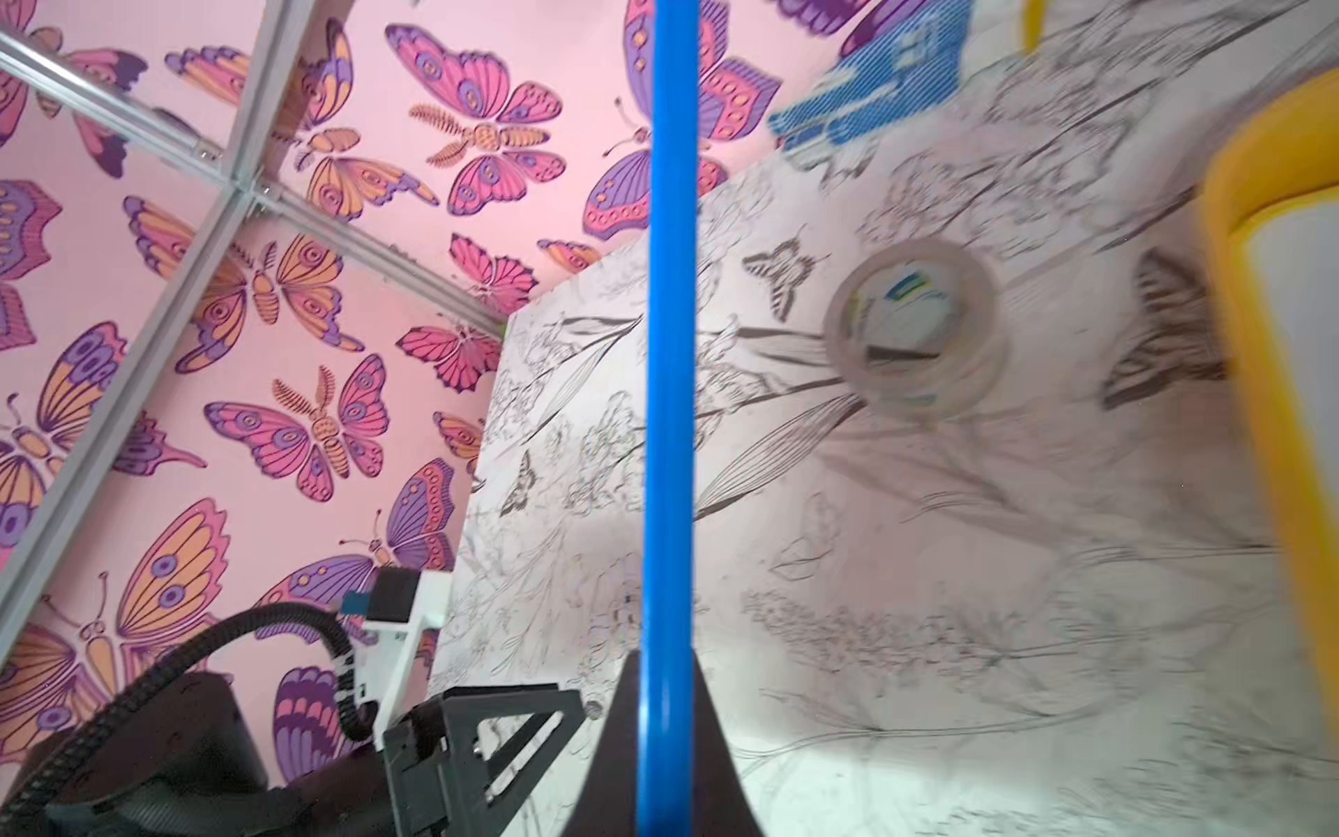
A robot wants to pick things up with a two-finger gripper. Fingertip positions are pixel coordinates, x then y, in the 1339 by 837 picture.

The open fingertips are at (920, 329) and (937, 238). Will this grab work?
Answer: Yes

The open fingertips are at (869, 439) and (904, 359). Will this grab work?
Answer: Yes

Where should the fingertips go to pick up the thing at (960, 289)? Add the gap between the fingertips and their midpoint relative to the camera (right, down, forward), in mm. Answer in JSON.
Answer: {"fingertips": [[938, 322], [1011, 278]], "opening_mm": 45, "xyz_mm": [204, -66, 303]}

